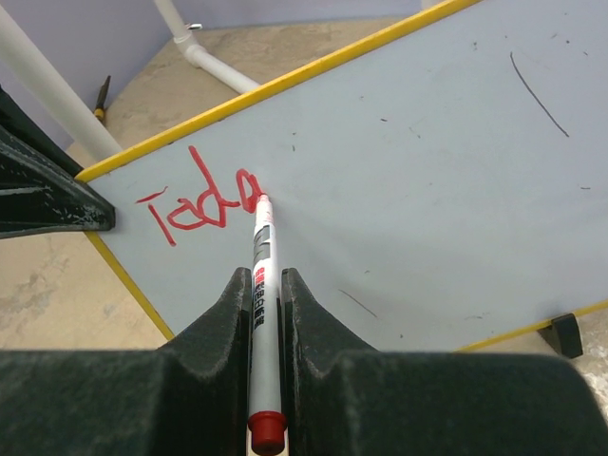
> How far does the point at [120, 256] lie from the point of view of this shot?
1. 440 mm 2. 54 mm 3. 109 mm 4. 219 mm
4
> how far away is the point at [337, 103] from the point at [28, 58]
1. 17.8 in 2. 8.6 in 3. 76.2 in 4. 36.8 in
2
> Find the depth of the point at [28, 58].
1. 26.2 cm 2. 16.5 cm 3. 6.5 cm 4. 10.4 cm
1
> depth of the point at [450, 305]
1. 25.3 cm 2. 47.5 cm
1
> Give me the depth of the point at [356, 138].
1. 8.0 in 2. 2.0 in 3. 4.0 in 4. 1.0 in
1
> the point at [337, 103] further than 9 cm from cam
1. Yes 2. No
1
